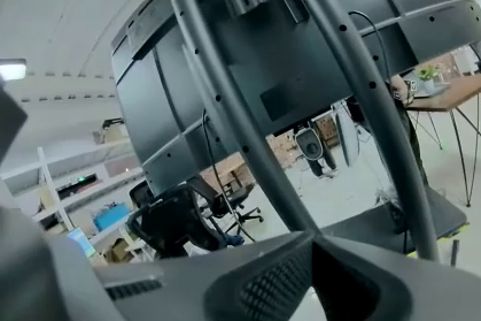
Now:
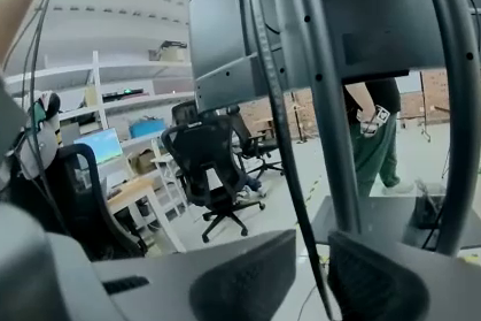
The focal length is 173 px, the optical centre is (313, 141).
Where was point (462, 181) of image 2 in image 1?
[407, 189]
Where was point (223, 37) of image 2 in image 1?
[155, 118]
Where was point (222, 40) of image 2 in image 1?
[155, 122]
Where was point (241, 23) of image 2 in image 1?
[168, 101]
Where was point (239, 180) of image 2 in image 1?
[219, 243]
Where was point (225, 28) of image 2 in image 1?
[154, 109]
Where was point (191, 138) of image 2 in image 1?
[157, 215]
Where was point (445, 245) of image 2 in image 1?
[421, 243]
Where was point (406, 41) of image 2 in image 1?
[318, 82]
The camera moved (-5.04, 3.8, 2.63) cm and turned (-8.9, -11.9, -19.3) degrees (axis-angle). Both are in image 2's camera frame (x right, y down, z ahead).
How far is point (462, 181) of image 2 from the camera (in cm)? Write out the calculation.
Match in image 1: (407, 189)
Lens distortion: too large to triangulate
Depth by eye ≈ 22.3 cm
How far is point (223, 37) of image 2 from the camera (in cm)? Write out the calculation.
Match in image 1: (155, 118)
Lens distortion: too large to triangulate
Depth by eye ≈ 44.5 cm
